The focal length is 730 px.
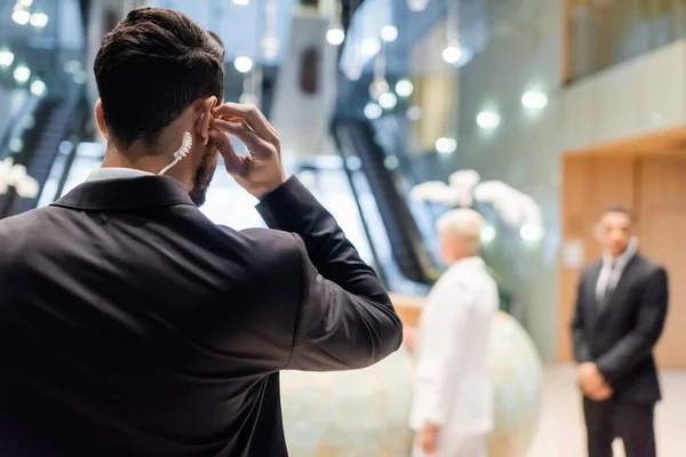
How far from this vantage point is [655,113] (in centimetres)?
727

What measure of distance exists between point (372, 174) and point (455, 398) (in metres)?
10.3

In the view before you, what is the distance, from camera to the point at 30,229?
89cm

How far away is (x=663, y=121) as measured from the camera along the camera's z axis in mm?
7137

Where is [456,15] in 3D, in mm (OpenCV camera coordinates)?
(2037, -3819, 13070)

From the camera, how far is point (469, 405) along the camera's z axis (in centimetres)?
321

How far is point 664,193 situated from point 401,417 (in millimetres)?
7264

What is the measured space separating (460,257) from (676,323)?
701 centimetres

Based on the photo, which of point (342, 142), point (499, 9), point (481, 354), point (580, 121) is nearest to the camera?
point (481, 354)

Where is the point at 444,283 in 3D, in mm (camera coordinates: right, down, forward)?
(443, 243, 3197)

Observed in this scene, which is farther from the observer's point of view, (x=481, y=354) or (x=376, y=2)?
(x=376, y=2)

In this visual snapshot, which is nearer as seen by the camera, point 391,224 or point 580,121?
point 580,121

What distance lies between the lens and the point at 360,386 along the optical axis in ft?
11.0

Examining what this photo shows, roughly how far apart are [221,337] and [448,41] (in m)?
13.3

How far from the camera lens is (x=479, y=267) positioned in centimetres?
326

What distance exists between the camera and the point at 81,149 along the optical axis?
9.35 meters

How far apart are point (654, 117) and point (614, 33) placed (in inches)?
63.6

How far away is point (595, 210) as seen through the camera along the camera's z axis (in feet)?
30.6

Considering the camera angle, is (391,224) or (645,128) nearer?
(645,128)

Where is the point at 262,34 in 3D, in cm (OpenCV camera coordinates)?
(-175, -421, 1585)

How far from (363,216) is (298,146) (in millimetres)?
4933

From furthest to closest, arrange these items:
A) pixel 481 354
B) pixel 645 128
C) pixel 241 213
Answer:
pixel 645 128, pixel 481 354, pixel 241 213

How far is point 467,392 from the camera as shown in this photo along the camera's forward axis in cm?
320
